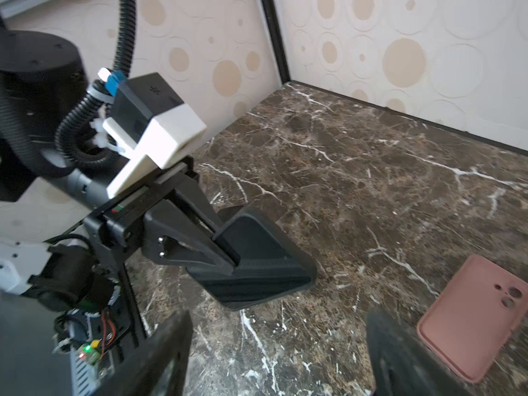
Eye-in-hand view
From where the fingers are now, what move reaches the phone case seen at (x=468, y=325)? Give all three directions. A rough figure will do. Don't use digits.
right two hundred fifty-two millimetres, then down two hundred one millimetres, then forward one hundred thirty-one millimetres
